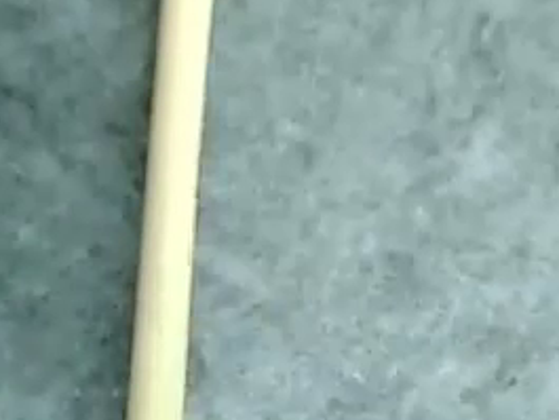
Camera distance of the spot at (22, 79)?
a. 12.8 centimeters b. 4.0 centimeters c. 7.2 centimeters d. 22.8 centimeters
a
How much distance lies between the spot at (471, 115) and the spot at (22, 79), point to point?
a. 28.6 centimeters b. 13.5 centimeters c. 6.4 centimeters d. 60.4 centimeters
c
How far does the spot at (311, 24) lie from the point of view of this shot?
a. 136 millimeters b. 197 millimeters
a
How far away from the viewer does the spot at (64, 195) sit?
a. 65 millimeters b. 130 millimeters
b
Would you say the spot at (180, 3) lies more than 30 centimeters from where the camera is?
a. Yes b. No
b
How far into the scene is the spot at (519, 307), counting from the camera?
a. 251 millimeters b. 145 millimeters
b
